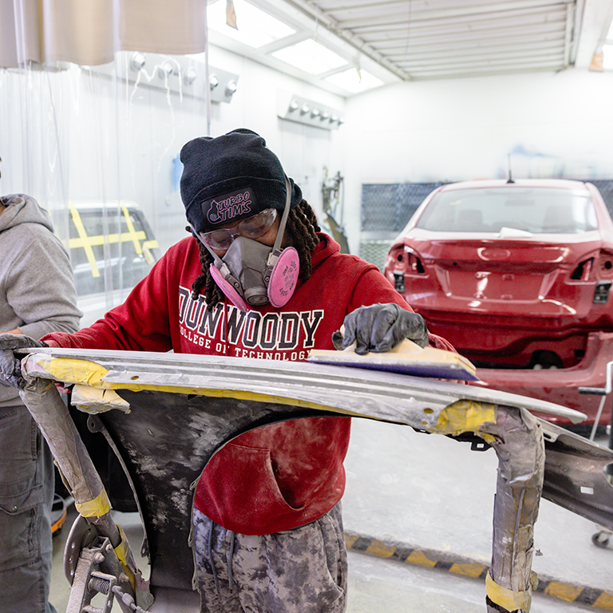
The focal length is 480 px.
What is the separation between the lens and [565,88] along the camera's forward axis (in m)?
6.25

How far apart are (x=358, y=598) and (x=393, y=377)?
5.48 ft

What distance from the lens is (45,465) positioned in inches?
66.8

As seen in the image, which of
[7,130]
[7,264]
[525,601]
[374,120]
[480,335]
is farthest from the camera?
[374,120]

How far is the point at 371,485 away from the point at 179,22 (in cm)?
252

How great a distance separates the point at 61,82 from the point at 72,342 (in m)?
2.01

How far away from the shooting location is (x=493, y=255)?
298 centimetres

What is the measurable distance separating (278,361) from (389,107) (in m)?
7.24

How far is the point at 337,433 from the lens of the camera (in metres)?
1.14

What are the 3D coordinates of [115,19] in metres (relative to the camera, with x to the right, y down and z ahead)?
(-0.90, -1.36, 2.29)

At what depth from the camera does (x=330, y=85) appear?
23.1 feet

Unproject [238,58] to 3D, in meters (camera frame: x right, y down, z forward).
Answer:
(-0.74, -2.70, 5.29)

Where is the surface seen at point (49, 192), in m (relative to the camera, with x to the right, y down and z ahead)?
(-1.38, -0.61, 2.61)

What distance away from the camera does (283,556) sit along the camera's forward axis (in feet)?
3.71

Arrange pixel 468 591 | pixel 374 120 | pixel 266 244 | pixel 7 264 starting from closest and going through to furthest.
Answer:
pixel 266 244, pixel 7 264, pixel 468 591, pixel 374 120

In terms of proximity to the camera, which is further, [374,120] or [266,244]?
[374,120]

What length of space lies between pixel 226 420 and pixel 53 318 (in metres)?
0.98

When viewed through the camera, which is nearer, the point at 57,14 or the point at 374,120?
the point at 57,14

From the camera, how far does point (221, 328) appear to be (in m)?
1.18

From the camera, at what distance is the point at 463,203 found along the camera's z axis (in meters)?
3.75

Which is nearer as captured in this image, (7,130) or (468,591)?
(468,591)

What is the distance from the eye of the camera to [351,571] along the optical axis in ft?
6.97

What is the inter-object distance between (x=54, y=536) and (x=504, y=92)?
6871 mm
